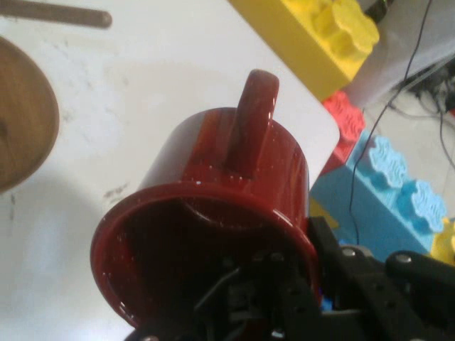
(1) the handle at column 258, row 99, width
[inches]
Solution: 0.5
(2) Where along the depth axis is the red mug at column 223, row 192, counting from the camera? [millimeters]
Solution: 136
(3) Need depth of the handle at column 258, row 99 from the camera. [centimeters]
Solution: 14.9
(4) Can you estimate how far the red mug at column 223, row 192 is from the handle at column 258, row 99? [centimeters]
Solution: 3.6
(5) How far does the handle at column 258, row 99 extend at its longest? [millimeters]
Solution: 39
